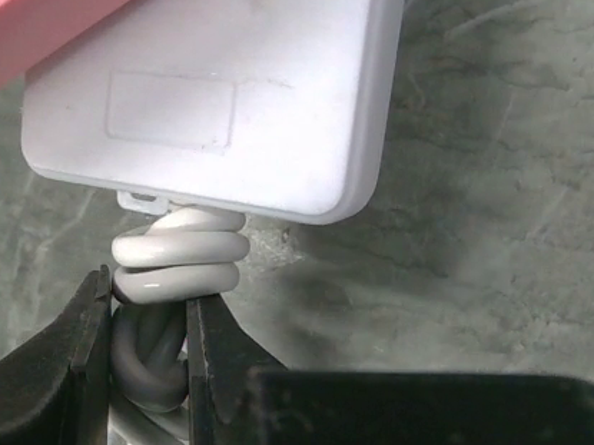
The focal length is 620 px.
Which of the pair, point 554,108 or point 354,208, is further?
point 554,108

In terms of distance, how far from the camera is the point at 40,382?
0.078 m

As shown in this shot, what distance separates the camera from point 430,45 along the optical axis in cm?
15.2

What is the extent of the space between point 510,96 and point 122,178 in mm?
87

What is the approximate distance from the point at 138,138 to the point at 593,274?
0.100 meters

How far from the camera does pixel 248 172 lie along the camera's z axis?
0.387 feet

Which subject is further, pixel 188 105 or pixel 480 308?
pixel 480 308

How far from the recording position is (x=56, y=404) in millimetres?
71

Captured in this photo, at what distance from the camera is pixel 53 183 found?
0.218 m

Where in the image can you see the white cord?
[175,252]

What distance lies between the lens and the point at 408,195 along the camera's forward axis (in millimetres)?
160

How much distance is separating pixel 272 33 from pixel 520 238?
0.246 feet

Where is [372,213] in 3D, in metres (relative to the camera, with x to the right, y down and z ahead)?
(0.018, -0.002, 0.165)

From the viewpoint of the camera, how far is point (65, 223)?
8.60 inches

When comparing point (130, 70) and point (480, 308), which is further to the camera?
point (480, 308)

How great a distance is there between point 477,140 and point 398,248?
1.26 inches

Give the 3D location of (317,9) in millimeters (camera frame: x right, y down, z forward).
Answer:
(3, -38, 112)

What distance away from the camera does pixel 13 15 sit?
9.3 cm
